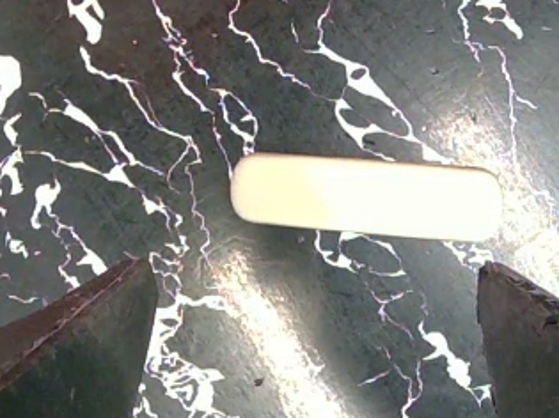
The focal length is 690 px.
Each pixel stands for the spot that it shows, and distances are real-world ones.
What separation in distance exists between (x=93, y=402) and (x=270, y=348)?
0.20 meters

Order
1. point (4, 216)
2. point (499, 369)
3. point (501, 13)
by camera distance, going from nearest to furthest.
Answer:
point (499, 369) → point (501, 13) → point (4, 216)

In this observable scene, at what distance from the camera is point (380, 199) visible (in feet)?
0.84

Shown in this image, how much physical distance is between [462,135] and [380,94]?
40 mm

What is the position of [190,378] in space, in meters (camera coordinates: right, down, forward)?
(-0.039, 0.076, 0.316)

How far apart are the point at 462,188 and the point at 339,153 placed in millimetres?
72

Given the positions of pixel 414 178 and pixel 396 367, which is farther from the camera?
pixel 396 367

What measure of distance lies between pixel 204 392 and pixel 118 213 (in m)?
0.09

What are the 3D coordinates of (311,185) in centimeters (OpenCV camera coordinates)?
(1.2, -0.9, 26.4)

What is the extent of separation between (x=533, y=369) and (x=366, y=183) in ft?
0.50

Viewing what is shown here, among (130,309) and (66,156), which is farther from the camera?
(66,156)

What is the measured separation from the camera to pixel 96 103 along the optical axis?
1.031 feet

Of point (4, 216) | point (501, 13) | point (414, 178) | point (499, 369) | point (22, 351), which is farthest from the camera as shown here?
point (4, 216)

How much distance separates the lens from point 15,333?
103mm

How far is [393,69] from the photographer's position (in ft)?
0.99

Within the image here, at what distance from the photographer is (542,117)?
0.978ft

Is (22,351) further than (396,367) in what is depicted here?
No

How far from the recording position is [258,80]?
308mm

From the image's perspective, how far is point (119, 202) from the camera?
1.035ft

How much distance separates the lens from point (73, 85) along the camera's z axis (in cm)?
31.5

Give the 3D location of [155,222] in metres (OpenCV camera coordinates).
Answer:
(-0.055, 0.006, 0.314)

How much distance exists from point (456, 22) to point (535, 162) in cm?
7.1

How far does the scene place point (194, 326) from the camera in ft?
1.03
